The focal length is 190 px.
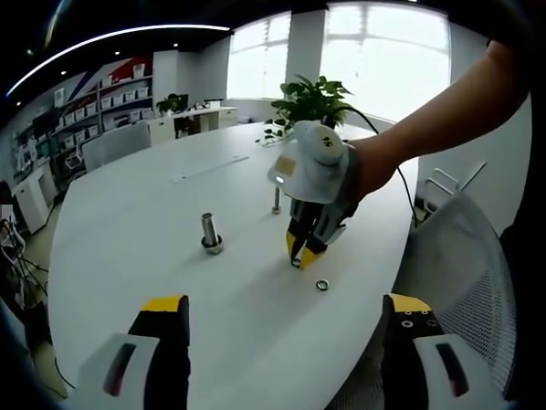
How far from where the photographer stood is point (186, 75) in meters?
3.868

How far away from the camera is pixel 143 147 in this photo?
0.912 meters

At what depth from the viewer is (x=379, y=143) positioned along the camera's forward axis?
190mm

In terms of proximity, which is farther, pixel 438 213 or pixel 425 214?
pixel 425 214

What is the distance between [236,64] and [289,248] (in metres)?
4.321

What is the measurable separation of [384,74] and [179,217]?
2763 mm

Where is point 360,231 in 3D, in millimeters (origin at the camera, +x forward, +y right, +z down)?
(358, 175, 52)

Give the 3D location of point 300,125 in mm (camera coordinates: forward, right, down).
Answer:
(160, 24, -70)

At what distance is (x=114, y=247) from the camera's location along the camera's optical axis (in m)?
0.282

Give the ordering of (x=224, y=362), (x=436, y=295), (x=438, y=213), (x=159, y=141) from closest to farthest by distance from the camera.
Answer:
(x=224, y=362) → (x=436, y=295) → (x=438, y=213) → (x=159, y=141)

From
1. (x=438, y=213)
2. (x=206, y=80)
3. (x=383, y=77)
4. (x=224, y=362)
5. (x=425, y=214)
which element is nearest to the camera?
(x=224, y=362)

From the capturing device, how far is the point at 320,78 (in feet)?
2.635

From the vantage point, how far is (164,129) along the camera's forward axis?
7.370 feet

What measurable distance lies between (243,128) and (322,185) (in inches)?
48.14

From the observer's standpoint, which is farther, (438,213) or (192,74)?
(192,74)

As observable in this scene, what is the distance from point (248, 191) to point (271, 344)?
0.360 meters

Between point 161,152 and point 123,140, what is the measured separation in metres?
0.343

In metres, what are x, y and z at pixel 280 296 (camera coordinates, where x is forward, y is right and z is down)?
(0.236, 0.010, 0.121)

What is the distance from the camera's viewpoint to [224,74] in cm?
352.6

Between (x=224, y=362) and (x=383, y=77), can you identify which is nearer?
(x=224, y=362)

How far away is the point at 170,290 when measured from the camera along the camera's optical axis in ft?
0.746

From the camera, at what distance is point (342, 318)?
8.06 inches

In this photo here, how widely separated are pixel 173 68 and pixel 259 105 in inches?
105.93
